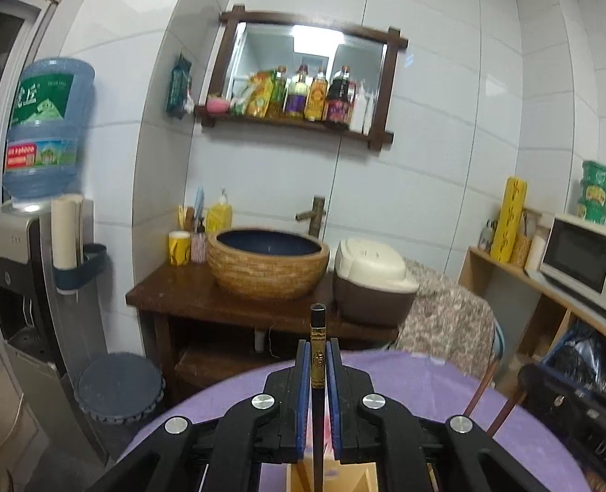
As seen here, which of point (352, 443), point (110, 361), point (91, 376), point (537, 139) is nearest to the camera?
point (352, 443)

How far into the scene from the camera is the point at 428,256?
116.9cm

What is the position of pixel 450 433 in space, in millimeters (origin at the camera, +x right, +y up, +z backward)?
(40, -50, -56)

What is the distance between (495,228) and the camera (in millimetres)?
1042

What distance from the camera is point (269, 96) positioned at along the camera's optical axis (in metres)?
0.911

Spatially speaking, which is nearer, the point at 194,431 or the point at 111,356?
the point at 194,431

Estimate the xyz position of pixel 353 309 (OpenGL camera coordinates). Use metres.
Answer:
(0.130, -0.163, -0.707)

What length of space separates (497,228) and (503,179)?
1.022ft

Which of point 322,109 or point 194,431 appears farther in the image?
point 322,109

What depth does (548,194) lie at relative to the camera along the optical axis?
2.756 ft

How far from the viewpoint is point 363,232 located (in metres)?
1.135

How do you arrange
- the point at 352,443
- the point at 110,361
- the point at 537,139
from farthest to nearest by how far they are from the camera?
1. the point at 537,139
2. the point at 110,361
3. the point at 352,443

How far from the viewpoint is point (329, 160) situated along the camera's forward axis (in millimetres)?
1061

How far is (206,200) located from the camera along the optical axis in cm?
108.0

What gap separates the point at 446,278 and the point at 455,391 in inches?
22.90

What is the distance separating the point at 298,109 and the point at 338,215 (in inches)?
17.63

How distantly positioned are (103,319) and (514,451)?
3.838 feet

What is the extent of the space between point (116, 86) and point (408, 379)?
106.1 cm

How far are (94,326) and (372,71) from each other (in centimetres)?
139.6

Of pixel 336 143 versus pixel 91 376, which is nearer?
pixel 91 376

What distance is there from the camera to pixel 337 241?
1.142 m

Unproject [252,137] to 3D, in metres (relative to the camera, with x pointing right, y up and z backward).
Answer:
(-0.198, 0.427, -1.029)

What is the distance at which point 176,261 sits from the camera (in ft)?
3.095
